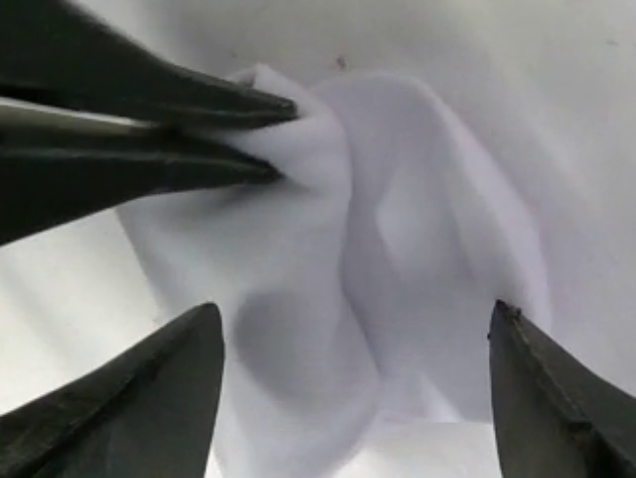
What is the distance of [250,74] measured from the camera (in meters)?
0.177

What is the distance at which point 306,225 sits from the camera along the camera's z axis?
0.518 ft

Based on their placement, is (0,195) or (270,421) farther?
(270,421)

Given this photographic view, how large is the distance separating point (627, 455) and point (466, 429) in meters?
0.117

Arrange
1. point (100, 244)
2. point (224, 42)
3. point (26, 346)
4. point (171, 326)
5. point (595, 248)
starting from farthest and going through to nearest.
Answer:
point (26, 346), point (100, 244), point (224, 42), point (595, 248), point (171, 326)

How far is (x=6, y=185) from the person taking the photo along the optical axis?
3.94 inches

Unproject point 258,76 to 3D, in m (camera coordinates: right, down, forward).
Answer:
(-0.013, -0.036, 0.174)

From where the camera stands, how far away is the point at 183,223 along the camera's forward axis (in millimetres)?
159

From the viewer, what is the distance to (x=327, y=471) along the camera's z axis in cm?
18.3

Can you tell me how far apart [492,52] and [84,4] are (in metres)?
0.105

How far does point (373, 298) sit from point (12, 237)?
3.41 inches

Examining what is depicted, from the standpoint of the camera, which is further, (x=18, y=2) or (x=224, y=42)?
(x=224, y=42)

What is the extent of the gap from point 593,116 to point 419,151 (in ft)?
0.115

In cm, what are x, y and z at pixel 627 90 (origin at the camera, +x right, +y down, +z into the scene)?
(5.7, -2.8, 14.0)

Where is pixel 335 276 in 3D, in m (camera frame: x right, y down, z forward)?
(0.004, 0.008, 0.168)

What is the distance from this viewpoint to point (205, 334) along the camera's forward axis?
0.460ft

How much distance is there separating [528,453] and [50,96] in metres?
0.080

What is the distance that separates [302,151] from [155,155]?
36mm

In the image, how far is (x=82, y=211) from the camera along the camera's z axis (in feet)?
0.372

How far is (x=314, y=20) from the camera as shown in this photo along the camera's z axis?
167 millimetres

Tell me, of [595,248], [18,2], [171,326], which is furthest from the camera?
[595,248]

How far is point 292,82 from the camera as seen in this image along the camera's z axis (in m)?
0.172

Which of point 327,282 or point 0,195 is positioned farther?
point 327,282
